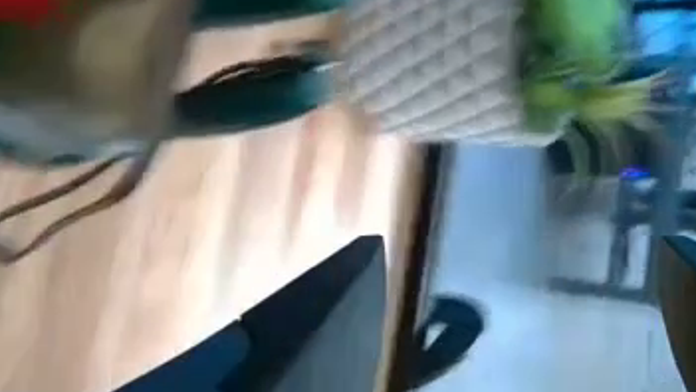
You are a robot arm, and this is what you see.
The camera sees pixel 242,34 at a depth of 37 cm.
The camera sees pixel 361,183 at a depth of 46 cm.
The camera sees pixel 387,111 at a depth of 43 cm.
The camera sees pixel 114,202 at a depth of 32 cm.
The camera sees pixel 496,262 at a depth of 263 cm.
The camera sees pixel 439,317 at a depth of 53 cm.
